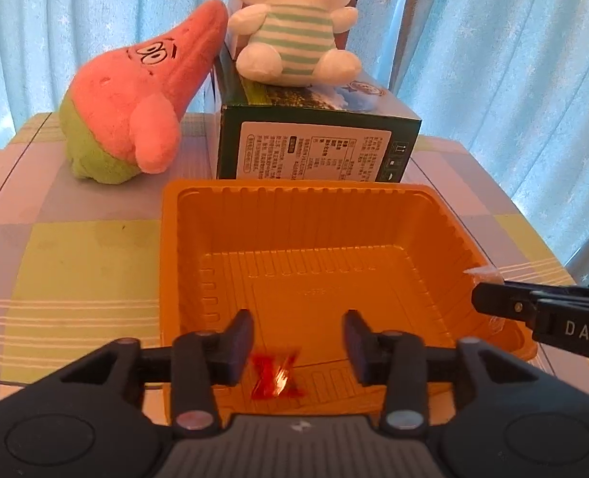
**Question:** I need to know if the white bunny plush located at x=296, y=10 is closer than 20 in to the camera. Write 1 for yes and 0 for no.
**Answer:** 1

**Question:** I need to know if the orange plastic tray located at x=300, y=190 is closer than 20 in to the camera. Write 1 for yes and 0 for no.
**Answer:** 1

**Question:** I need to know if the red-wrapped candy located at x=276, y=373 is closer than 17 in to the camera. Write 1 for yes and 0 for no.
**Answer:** 1

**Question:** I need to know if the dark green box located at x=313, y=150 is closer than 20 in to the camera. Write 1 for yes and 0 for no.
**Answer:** 1

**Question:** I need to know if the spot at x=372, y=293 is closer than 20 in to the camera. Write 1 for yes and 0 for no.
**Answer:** 1

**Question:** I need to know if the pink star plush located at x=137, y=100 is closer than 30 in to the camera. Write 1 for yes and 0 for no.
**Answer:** 1

